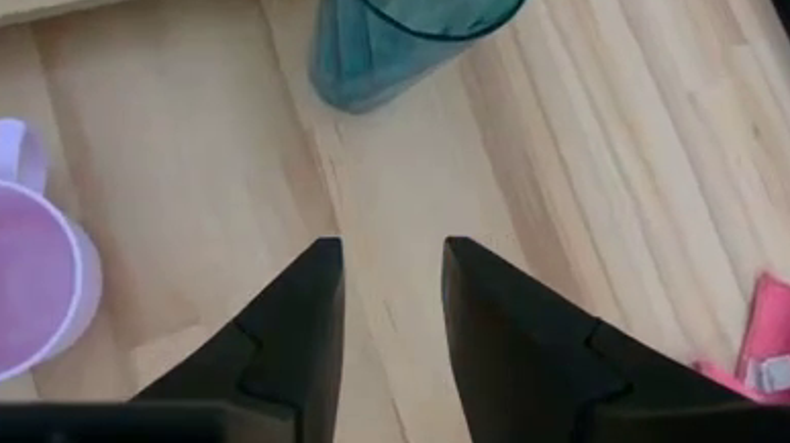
If the camera were rotated 180 degrees about its viewing axis, would the handle at (x=15, y=154) appear to the left of the gripper? -> no
If the gripper needs to reach the handle at (x=15, y=154), does it go left or right from the camera's viewpoint? -> left
